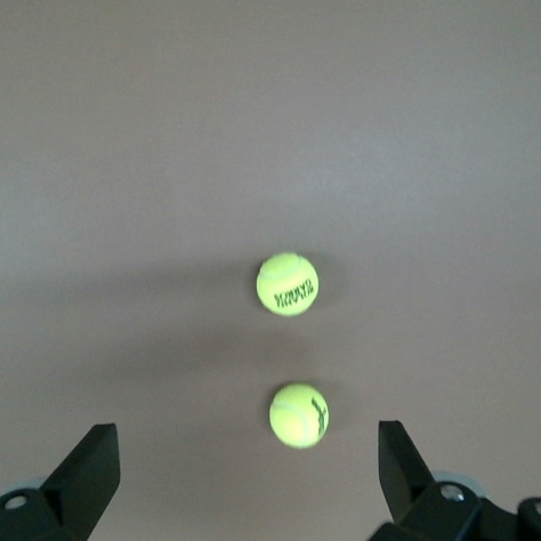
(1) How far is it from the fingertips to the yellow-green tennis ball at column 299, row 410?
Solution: I'd put it at 0.338 metres.
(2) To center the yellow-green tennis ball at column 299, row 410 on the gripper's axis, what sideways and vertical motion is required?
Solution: Shift 0.038 metres right and 0.133 metres down.
